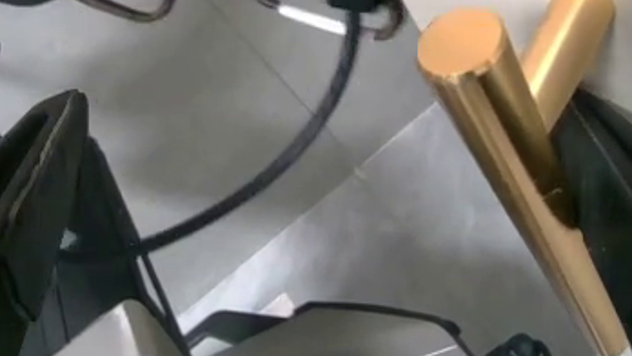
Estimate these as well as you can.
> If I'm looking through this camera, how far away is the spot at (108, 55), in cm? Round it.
61
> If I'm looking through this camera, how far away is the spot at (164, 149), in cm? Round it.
73
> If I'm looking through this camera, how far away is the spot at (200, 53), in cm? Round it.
65
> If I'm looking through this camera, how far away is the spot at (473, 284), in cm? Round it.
79
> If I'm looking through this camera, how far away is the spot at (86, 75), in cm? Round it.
62
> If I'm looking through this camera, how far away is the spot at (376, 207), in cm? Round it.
91
